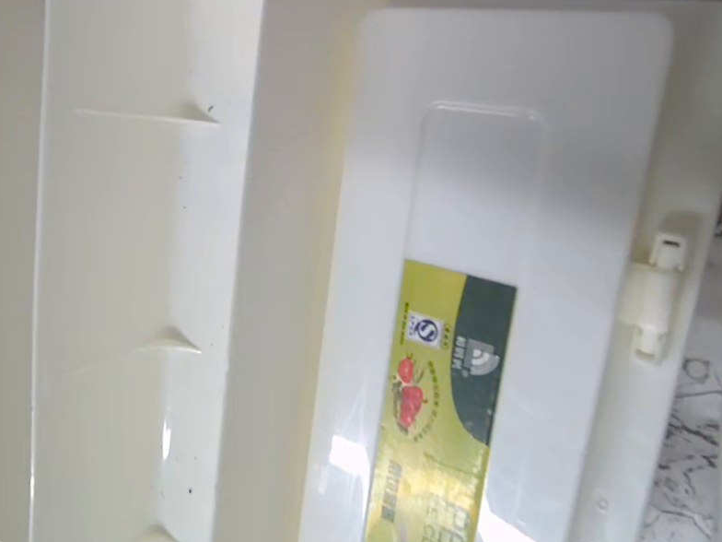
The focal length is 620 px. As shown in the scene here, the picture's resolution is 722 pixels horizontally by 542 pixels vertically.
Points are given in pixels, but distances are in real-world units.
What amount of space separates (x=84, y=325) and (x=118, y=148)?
0.194ft

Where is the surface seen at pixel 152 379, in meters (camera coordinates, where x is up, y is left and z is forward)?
(-0.041, 0.086, 0.247)

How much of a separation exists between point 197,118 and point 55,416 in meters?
0.11

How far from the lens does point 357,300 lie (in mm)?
170

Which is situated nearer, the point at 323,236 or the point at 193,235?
the point at 323,236

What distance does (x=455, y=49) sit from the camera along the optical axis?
5.86 inches

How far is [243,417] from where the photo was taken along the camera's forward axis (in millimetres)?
154

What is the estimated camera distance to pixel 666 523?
0.17 metres

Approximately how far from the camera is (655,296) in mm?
143

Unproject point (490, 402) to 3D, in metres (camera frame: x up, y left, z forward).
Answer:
(-0.030, -0.031, 0.156)

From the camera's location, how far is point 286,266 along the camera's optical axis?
0.16 metres

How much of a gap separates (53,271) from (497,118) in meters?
0.14

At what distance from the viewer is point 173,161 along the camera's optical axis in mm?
232

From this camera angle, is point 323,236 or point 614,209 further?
point 323,236

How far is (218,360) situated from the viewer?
23.6cm

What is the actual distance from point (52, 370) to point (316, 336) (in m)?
0.10

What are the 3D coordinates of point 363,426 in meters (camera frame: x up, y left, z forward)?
(-0.040, 0.000, 0.174)

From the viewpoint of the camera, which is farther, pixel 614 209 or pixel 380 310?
pixel 380 310

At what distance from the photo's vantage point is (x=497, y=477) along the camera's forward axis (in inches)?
6.19

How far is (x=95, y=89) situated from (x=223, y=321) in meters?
0.09

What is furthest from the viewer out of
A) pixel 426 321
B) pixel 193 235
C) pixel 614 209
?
pixel 193 235

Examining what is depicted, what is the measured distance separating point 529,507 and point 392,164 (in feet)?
0.28

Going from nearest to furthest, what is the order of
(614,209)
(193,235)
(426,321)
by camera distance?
(614,209), (426,321), (193,235)
